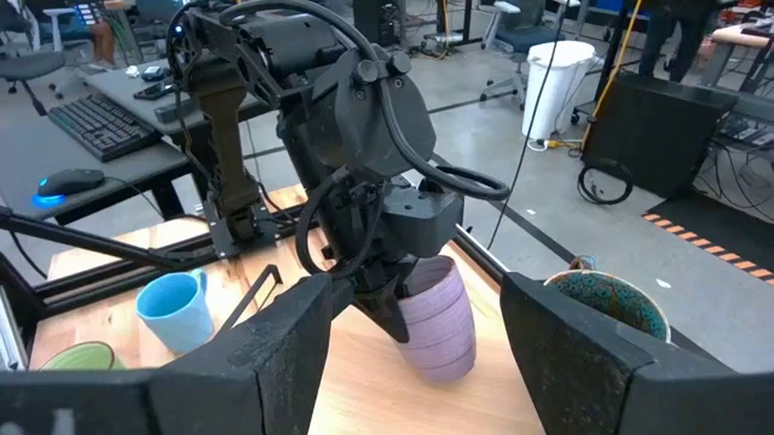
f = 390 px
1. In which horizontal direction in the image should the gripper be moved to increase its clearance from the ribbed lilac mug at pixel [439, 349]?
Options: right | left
left
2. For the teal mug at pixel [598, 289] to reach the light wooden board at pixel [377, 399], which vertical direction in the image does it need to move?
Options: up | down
down
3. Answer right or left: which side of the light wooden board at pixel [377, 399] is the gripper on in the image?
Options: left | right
right
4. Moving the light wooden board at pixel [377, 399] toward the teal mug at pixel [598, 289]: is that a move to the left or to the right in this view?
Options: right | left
right
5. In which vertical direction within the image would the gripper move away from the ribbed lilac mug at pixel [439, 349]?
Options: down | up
up
